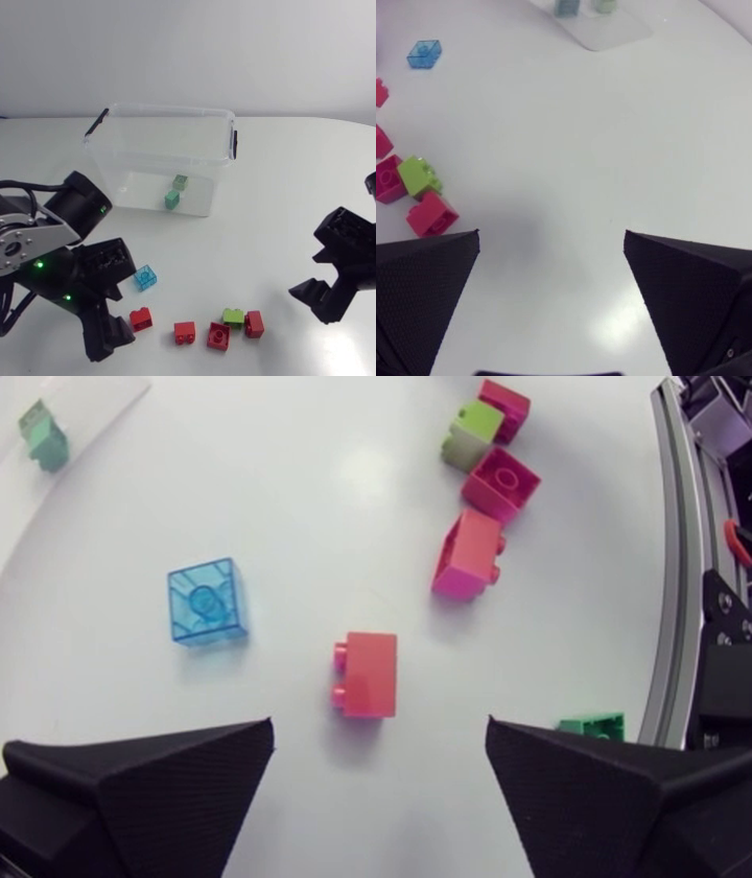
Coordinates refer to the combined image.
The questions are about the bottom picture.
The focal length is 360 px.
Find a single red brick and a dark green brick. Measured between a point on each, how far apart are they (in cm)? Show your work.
Single red brick: at (367, 675), depth: about 13.4 cm
Dark green brick: at (594, 726), depth: about 16.0 cm
Gap across the image: about 12.1 cm
Depth gap = 16.0 - 13.4 = 2.6 cm
Total distance = sqrt(gap across the image^2 + depth gap^2) = sqrt(12.1^2 + 2.6^2) = 12.4 cm
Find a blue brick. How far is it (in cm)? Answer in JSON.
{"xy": [208, 603], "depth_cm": 14.2}
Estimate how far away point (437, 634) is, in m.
0.172
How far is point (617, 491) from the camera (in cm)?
20.9
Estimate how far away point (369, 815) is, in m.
0.152
